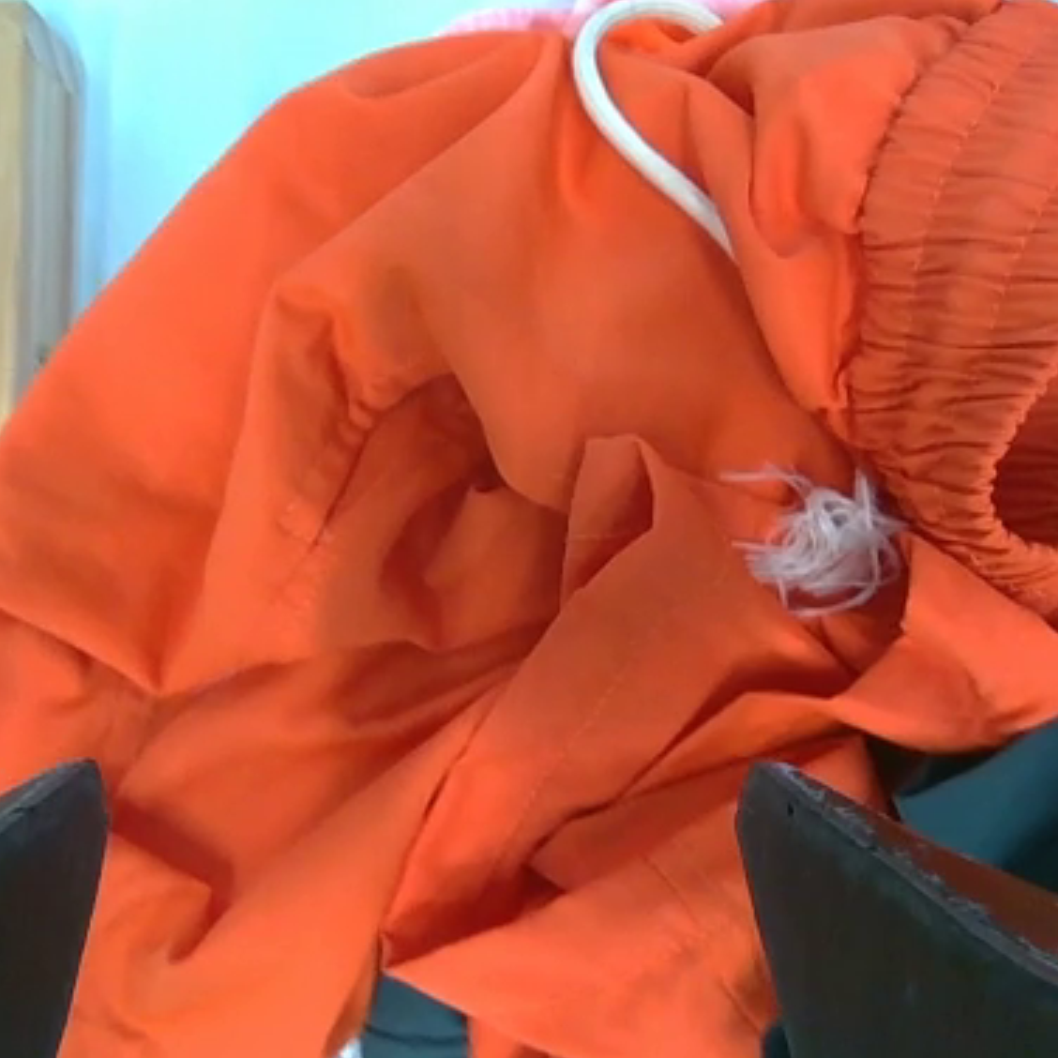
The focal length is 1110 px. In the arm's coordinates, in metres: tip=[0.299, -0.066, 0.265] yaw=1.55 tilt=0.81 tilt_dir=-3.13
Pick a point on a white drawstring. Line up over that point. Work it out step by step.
White drawstring: pixel (687, 12)
Where the gripper would land: (439, 697)
Gap right in the picture ≈ 0.059 m
Gap up in the picture ≈ 0.158 m
Picture right, in the arm's axes = (cos(yaw), sin(yaw)) = (cos(1.55), sin(1.55)) = (0.021, 1.000)
Picture up, in the arm's axes = (-sin(yaw), cos(yaw)) = (-1.000, 0.021)
Move = gap right × picture right + gap up × picture up = 0.059 × (0.021, 1.000) + 0.158 × (-1.000, 0.021) = (-0.157, 0.062) m
Goal = tip + move = (0.299, -0.066) + (-0.157, 0.062) = (0.142, -0.004) m
Distance to move = √((-0.157)² + 0.062²) = 0.169 m
Lined up before the move (within 0.02 m)? 0.169 ≥ 0.02, so no
